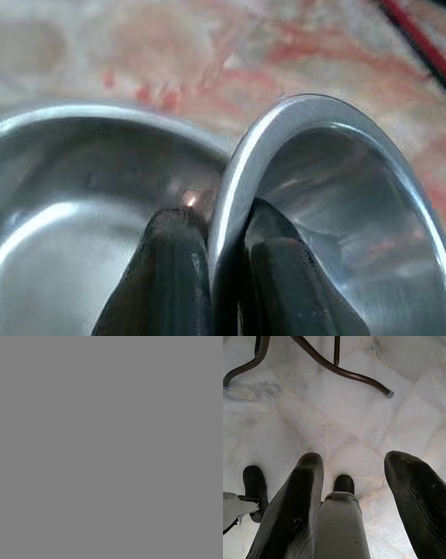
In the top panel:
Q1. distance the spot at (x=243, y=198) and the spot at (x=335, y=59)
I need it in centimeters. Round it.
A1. 45 centimeters

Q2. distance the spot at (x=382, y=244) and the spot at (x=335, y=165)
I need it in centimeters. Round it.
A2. 4 centimeters

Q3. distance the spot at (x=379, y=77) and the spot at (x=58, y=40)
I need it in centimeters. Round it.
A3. 37 centimeters

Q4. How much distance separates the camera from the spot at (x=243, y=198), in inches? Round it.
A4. 3 inches

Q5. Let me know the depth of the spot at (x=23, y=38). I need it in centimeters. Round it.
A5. 28 centimeters

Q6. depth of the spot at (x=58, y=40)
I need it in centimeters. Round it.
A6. 29 centimeters

